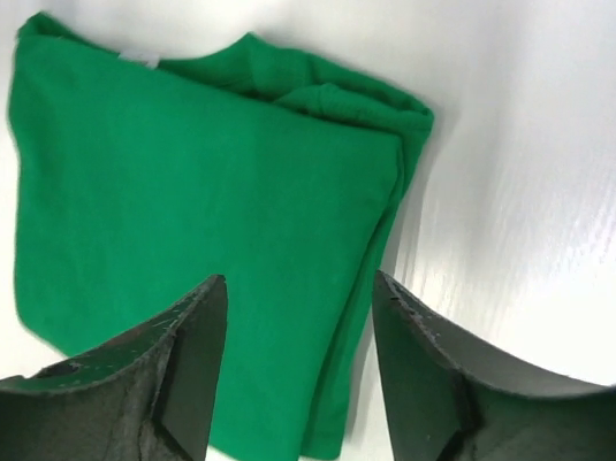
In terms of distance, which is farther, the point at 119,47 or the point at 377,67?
the point at 119,47

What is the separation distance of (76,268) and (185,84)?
145mm

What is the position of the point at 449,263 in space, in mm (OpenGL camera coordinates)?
(64, -15, -202)

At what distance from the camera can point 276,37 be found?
0.218 meters

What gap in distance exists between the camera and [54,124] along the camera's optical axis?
0.267 metres

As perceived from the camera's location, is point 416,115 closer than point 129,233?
Yes

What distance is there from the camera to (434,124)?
19.3 cm

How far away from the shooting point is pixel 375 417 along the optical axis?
0.766ft

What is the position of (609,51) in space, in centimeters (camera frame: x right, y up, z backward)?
(11.1, 6.6, -16.2)

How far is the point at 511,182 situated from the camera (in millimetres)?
184

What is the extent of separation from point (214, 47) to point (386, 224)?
0.423ft

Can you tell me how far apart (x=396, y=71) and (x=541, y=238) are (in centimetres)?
9.4

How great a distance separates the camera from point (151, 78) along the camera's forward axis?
23.8 centimetres

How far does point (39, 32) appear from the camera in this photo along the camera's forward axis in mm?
275

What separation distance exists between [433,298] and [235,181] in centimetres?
11.2

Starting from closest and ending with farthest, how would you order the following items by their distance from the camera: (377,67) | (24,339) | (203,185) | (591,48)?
1. (591,48)
2. (377,67)
3. (203,185)
4. (24,339)

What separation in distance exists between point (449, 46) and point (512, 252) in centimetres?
9.0

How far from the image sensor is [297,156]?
0.209m

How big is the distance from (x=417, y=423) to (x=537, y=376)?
0.106 ft

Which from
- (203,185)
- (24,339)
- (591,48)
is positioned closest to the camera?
(591,48)

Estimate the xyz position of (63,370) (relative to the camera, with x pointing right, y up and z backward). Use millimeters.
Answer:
(-40, -23, -73)

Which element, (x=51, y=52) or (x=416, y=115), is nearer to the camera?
(x=416, y=115)

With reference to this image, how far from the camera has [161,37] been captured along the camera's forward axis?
247 millimetres
